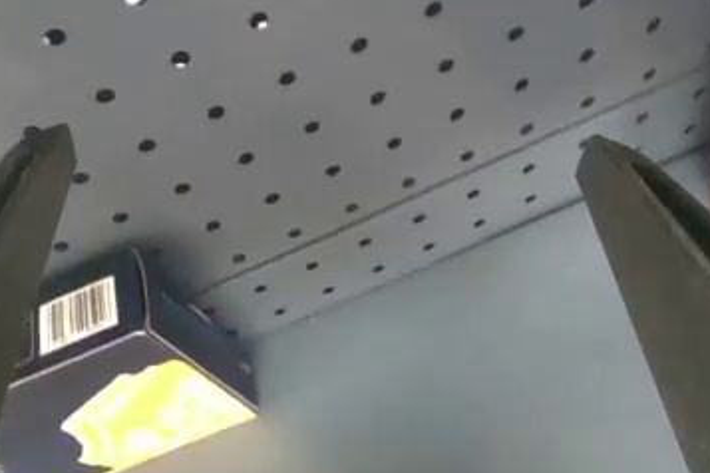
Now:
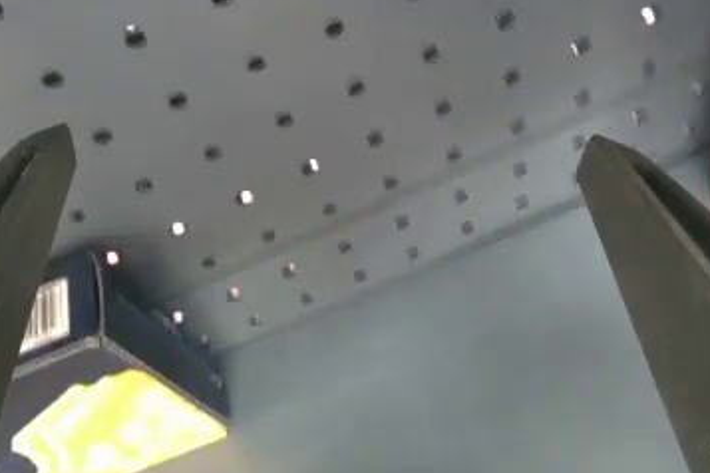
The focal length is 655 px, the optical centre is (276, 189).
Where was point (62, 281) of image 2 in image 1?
[109, 277]
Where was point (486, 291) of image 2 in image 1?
[496, 282]
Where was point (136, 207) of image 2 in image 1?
[174, 209]
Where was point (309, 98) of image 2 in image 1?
[335, 108]
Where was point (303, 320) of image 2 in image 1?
[326, 311]
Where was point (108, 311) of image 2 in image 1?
[152, 304]
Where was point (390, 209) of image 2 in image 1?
[407, 207]
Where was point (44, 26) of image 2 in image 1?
[101, 50]
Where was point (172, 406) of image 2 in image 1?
[207, 391]
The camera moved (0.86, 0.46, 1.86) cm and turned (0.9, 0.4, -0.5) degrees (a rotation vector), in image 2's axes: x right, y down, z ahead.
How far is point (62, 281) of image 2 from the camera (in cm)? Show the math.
In image 1: (109, 277)
Lens distortion: small
With the camera's turn undone = (109, 277) rotated by (-0.9, -0.4, 0.5) degrees = (103, 286)
Parallax in x = 103 - 62 = 41 px
Pixels from centre = 103 - 276 = -173 px
Depth = (focal length * move right - pixels from centre * move ahead) / parallax = (655 * 0.86 - (-173) * 1.86) / 41 = (563.3 - (-321.78)) / 41 = 885.08 / 41 = 21.6 cm
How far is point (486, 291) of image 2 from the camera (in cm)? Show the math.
In image 1: (496, 282)
Lens distortion: small
With the camera's turn undone = (496, 282) rotated by (-0.9, -0.4, 0.5) degrees = (491, 294)
Parallax in x = 491 - 486 = 5 px, too small to triangulate
Depth: about 28.4 cm
